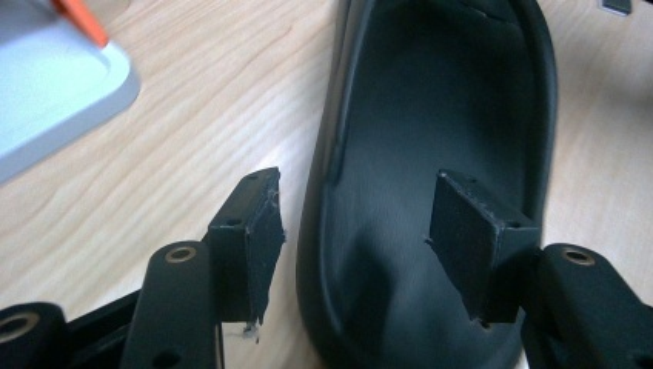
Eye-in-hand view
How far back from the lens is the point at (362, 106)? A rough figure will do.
Somewhere near 17 cm.
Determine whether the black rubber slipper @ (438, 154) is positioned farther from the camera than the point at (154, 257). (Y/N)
Y
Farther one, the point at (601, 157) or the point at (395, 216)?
The farther one is the point at (601, 157).
